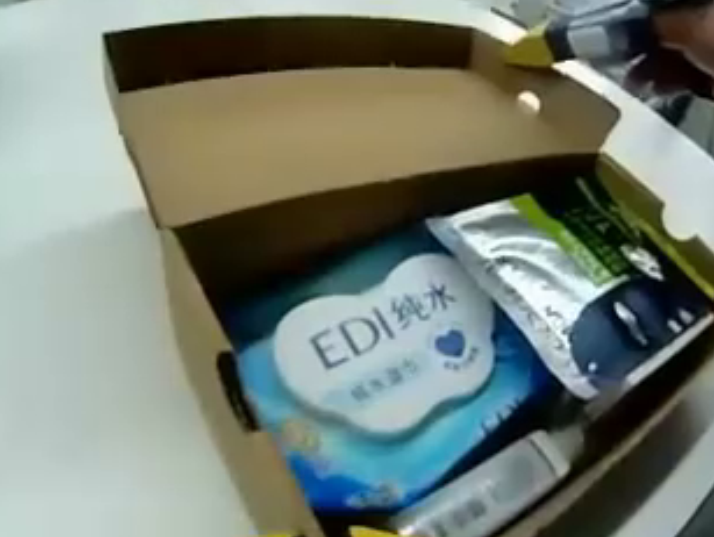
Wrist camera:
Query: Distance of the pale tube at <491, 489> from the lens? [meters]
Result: About 0.186 m.
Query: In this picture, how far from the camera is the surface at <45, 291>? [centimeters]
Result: Its depth is about 25.3 cm.
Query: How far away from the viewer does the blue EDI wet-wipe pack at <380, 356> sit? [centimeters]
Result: About 21.6 cm from the camera.
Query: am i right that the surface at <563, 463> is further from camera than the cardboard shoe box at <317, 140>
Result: nope
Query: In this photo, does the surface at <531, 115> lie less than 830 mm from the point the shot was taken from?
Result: yep
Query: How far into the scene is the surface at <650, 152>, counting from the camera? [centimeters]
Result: Around 60.5 cm.
